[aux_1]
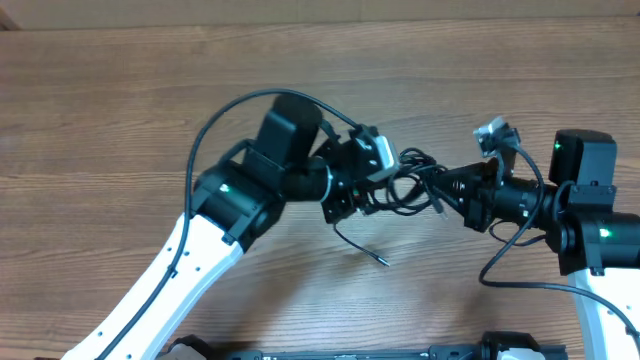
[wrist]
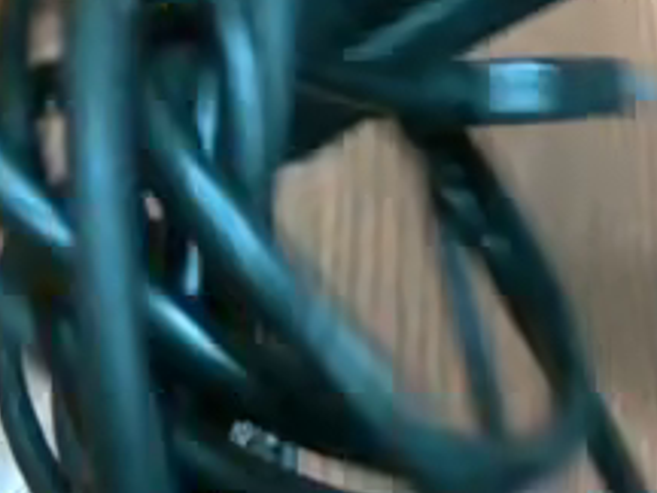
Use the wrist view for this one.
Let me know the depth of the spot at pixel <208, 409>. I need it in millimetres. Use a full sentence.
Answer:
The spot at pixel <208, 409> appears at a camera distance of 90 millimetres.
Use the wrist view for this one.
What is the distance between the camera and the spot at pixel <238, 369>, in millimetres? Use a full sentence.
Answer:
The z-distance from the camera to the spot at pixel <238, 369> is 89 millimetres.
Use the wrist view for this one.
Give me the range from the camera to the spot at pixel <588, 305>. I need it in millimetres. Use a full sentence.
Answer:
In camera coordinates, the spot at pixel <588, 305> has a depth of 452 millimetres.
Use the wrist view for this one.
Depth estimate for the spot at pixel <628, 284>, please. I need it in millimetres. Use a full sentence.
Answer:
The camera's distance to the spot at pixel <628, 284> comes out to 460 millimetres.
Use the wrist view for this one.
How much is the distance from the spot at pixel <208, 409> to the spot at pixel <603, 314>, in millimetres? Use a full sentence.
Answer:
The actual distance between the spot at pixel <208, 409> and the spot at pixel <603, 314> is close to 383 millimetres.
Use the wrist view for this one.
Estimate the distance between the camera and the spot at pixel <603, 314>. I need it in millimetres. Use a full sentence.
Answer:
Seen from the camera, the spot at pixel <603, 314> lies at a depth of 451 millimetres.
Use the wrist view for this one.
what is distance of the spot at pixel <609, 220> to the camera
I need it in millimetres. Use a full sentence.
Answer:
The spot at pixel <609, 220> appears at a camera distance of 475 millimetres.
